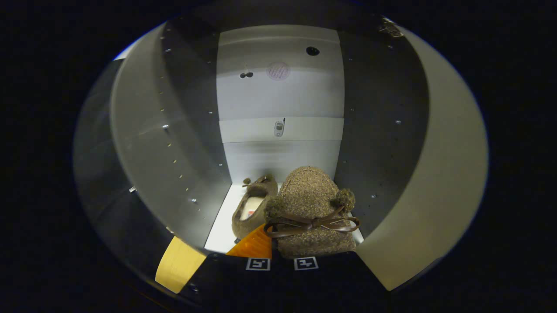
(1) is the pale shelf at column 305, row 129 nearer to camera compared to the cabinet floor at column 220, row 235
(Y/N)
Solution: N
(2) At what distance from the camera does the open shoe cabinet at column 279, row 99 appear?
Solution: ~346 mm
(3) Is the point at column 232, row 210 nearer to the point the photo was taken from than the point at column 397, row 156? (Y/N)
Solution: N
(4) camera to the point at column 242, row 199 distance pls
Solution: ~324 mm
(5) how far the open shoe cabinet at column 279, row 99 from the point at column 212, row 197
Solution: ~334 mm
(6) How far is the point at column 212, row 197 from where the picture was taken?
Solution: ~325 mm
